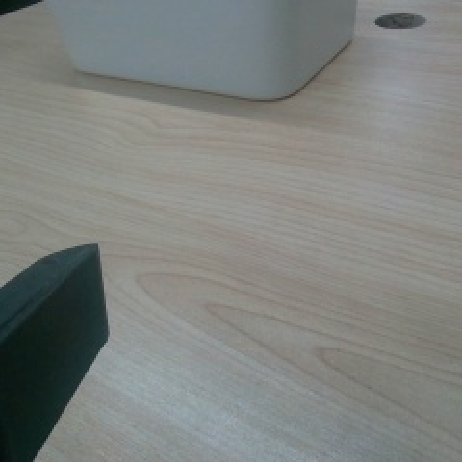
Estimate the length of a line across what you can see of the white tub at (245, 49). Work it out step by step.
Physical size ≈ 23.9 cm
Edge pixels: (70, 50), (339, 50)
Size in pixels = 339 - 70 = 269 px
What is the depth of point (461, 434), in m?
0.128
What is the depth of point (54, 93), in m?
0.366
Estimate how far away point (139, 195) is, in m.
0.238
